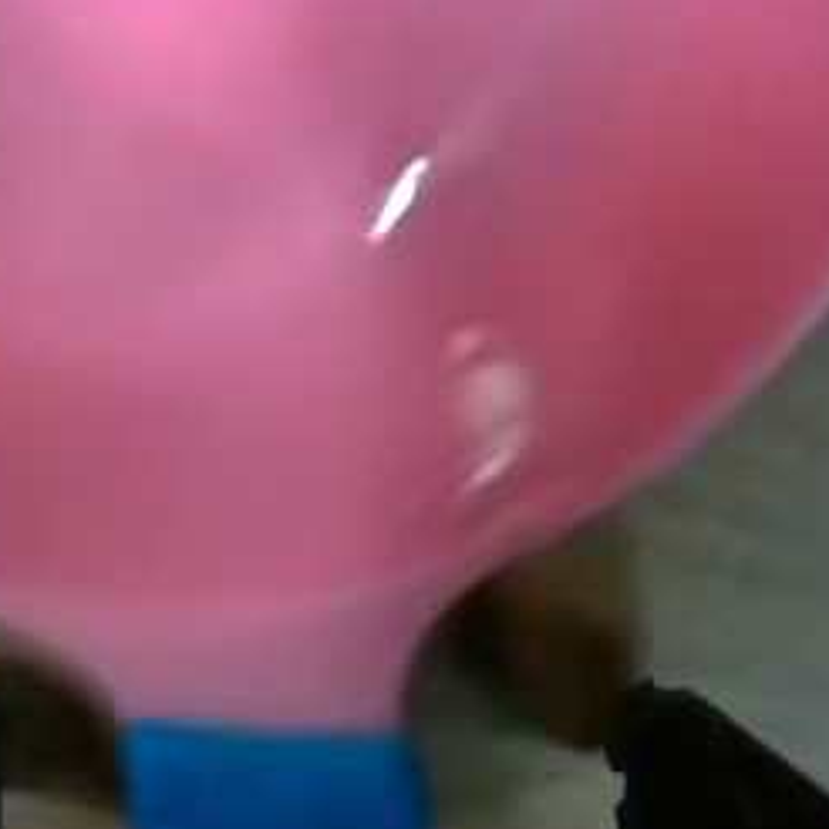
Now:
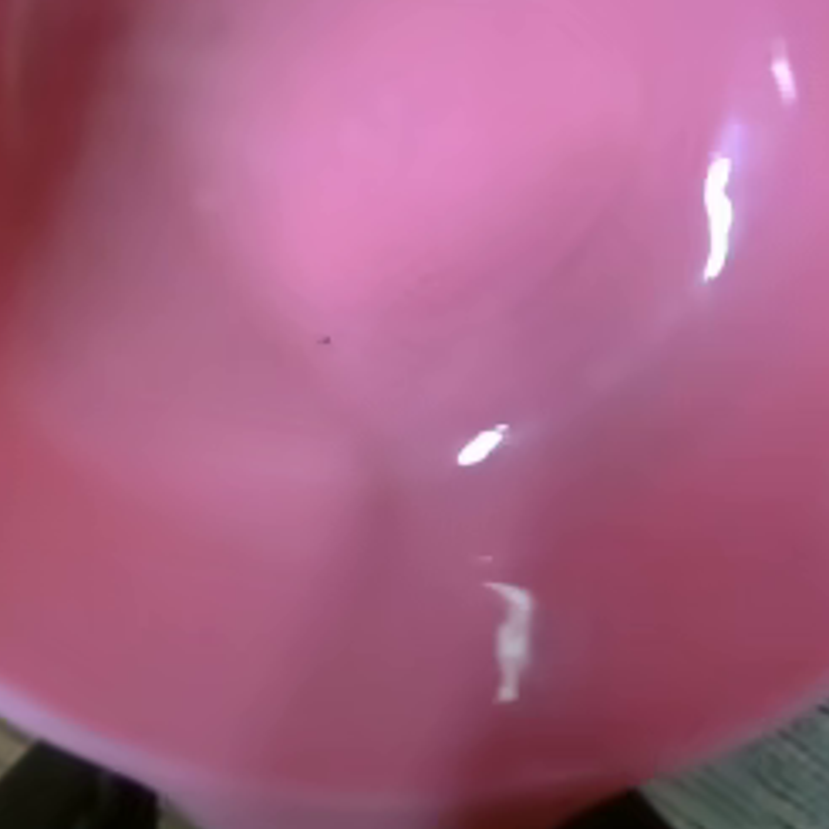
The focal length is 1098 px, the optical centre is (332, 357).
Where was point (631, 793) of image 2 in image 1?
on the gripper
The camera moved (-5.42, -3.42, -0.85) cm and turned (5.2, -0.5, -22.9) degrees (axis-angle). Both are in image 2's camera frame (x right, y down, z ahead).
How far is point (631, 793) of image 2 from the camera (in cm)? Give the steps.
In image 1: it moves with the camera, so can't triangulate
Depth by eye ≈ 7.4 cm
